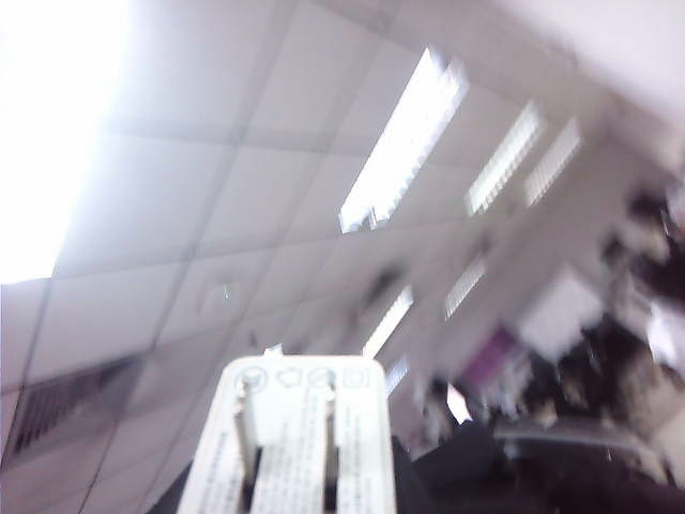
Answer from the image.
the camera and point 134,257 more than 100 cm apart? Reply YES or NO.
YES
